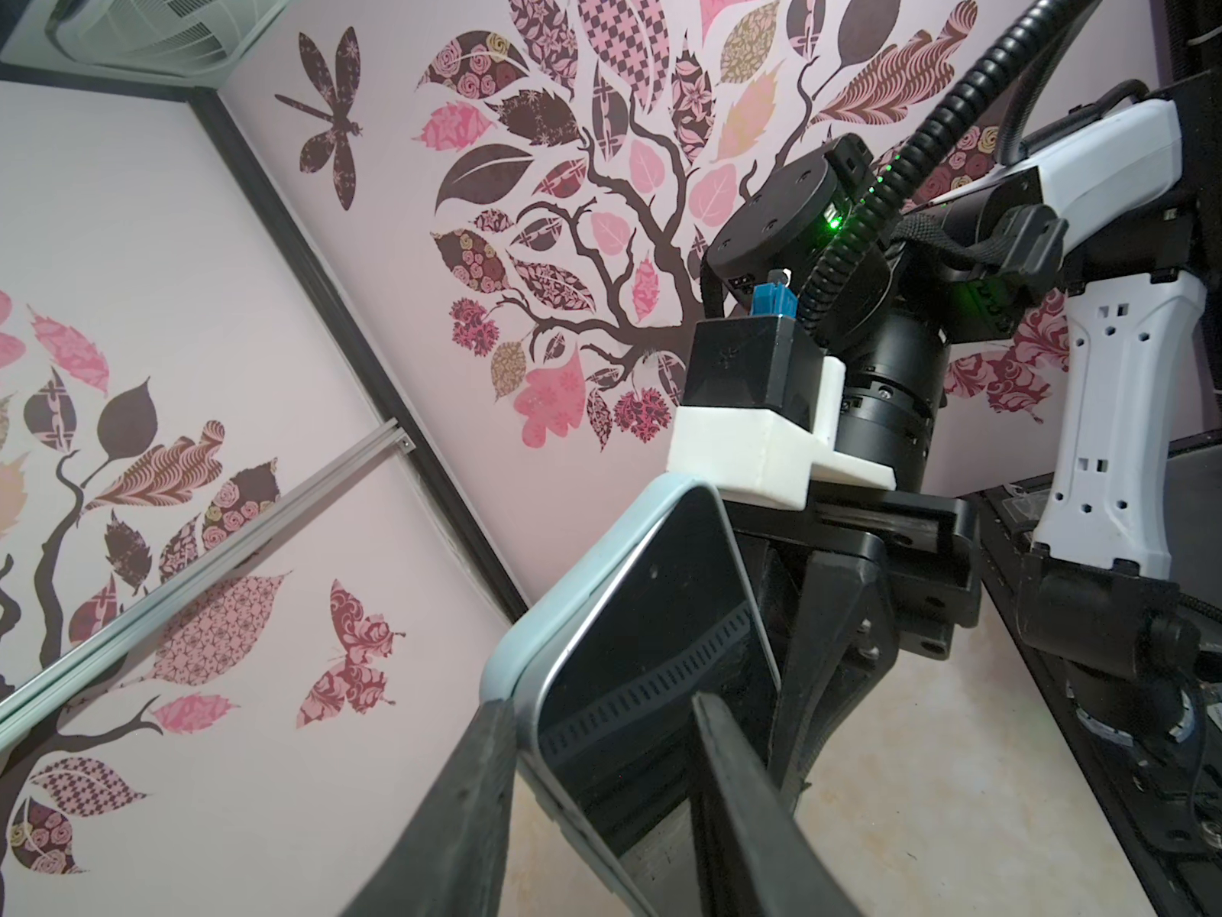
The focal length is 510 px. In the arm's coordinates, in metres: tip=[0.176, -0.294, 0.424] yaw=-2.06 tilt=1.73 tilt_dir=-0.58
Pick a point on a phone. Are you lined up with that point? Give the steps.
Phone: at (649, 635)
Where the gripper would land if lowered straight down: (593, 733)
Gap right in the image ≈ 0.013 m
Gap up in the image ≈ 0.022 m
Image right, in the arm's axes = (cos(yaw), sin(yaw)) = (cos(-2.06), sin(-2.06)) = (-0.470, -0.883)
Image up, in the arm's axes = (-sin(yaw), cos(yaw)) = (0.883, -0.470)
Move = gap right * image right + gap up * image up = 0.013 * (-0.470, -0.883) + 0.022 * (0.883, -0.470) = (0.013, -0.022) m
Target = tip + move = (0.176, -0.294) + (0.013, -0.022) = (0.189, -0.316) m
Distance to move = sqrt(0.013^2 + (-0.022)^2) = 0.026 m
Lined up (within 0.02 m)? 0.026 >= 0.02, so no
